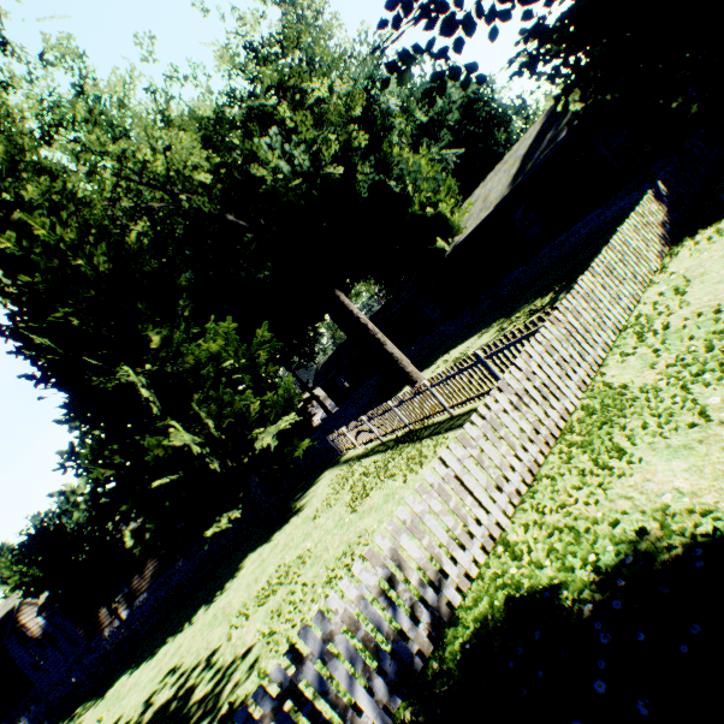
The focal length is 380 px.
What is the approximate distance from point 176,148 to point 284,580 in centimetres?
1523

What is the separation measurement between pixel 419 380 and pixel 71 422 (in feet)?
47.6

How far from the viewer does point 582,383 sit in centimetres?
690

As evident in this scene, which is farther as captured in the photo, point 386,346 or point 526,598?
point 386,346

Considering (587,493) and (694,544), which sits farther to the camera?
(587,493)

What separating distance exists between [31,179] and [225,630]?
789 inches

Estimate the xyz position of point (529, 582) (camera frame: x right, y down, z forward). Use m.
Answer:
(1.75, 2.30, 4.01)

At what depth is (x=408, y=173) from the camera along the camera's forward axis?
24810 millimetres

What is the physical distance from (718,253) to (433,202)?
18515mm

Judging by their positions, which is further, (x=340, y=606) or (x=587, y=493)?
(x=587, y=493)

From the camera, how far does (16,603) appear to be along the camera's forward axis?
78.7 ft

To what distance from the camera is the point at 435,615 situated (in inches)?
171

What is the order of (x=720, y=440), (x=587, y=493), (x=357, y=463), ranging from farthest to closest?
(x=357, y=463)
(x=587, y=493)
(x=720, y=440)

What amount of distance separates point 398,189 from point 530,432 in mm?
20234

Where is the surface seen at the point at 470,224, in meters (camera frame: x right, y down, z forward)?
(6.30, -7.97, 22.11)

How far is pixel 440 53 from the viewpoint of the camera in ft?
8.55

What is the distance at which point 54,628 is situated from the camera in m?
27.0

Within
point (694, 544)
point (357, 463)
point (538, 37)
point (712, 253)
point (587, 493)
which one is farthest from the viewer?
point (357, 463)

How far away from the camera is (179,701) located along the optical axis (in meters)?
8.56

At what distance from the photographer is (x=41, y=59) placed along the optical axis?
40.2ft

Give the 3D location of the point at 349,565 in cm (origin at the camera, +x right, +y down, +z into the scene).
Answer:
(-25, 413, 785)

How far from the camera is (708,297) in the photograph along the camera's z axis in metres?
6.09

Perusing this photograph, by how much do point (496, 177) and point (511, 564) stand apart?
77.9ft
